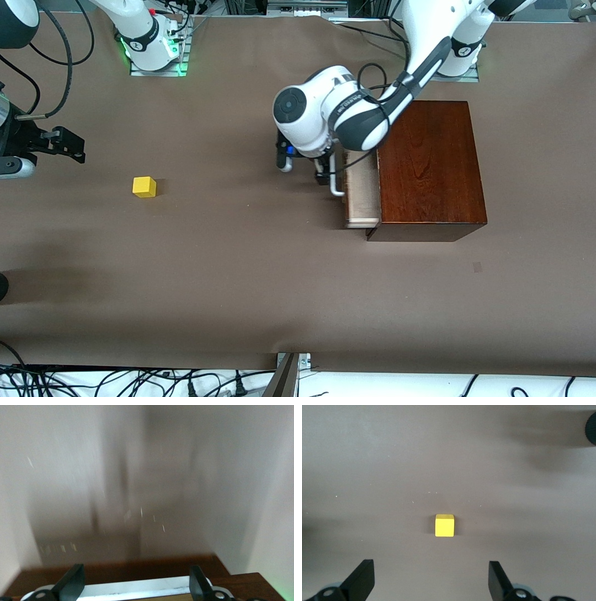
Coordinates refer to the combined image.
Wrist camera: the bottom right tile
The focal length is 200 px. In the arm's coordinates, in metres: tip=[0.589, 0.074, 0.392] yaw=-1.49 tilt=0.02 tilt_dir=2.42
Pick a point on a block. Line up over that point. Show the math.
Block: pixel (445, 525)
Spot straight below the gripper: (442, 498)
Error right in the image: about 0.006 m
Error up in the image: about -0.067 m
Image right, in the arm's axes = (cos(yaw), sin(yaw)) = (cos(-1.49), sin(-1.49)) = (0.081, -0.997)
Image up, in the arm's axes = (-sin(yaw), cos(yaw)) = (0.997, 0.081)
Move = error right * image right + error up * image up = 0.006 * (0.081, -0.997) + (-0.067) * (0.997, 0.081) = (-0.066, -0.011) m
Goal = tip + move = (0.589, 0.074) + (-0.066, -0.011) = (0.523, 0.063) m
Length of the move = sqrt((-0.066)^2 + (-0.011)^2) = 0.067 m
Already lined up (within 0.02 m)? 0.067 >= 0.02, so no
